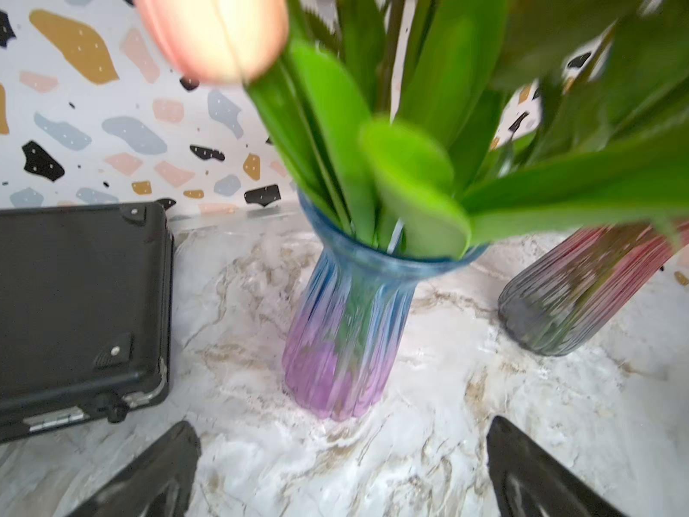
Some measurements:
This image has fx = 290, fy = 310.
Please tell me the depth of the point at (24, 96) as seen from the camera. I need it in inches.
10.4 inches.
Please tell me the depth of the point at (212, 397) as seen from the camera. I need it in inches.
10.5 inches.
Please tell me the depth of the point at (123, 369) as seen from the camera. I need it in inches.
8.4 inches.
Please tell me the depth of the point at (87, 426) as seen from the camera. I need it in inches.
9.2 inches.
